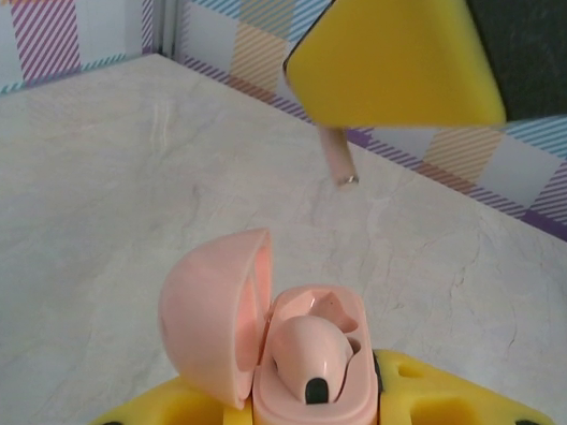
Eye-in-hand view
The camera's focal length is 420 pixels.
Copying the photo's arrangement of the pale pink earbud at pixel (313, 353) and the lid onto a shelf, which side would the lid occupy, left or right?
left

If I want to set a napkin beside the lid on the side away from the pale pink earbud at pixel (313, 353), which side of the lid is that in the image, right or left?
left

